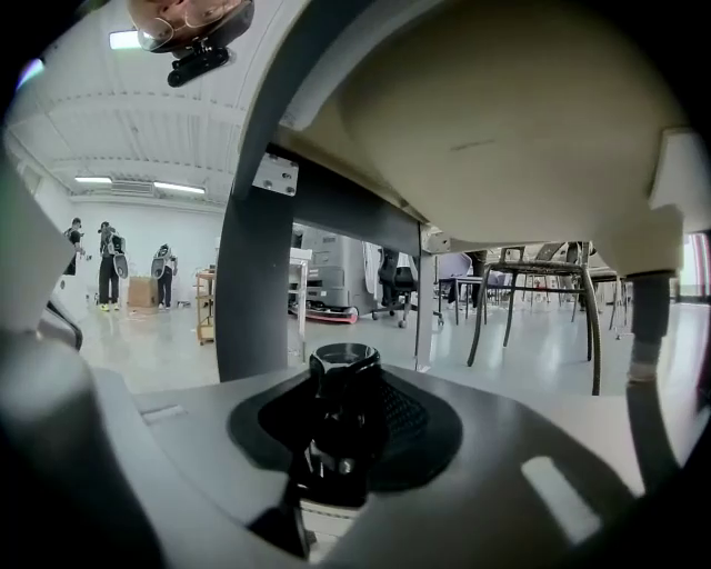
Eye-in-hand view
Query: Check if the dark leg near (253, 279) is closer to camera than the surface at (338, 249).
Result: yes
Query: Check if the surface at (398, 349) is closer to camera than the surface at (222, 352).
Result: no
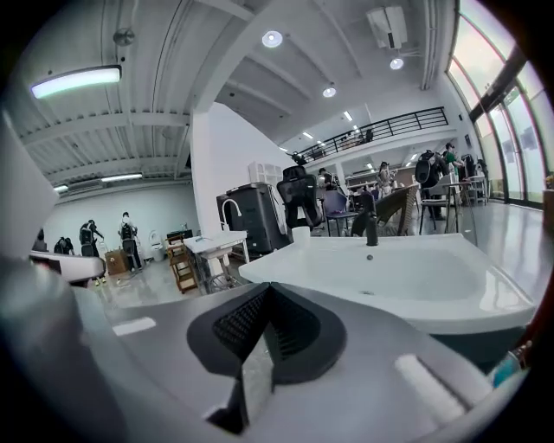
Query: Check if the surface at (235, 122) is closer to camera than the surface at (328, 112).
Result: yes
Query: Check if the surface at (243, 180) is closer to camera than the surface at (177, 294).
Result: no
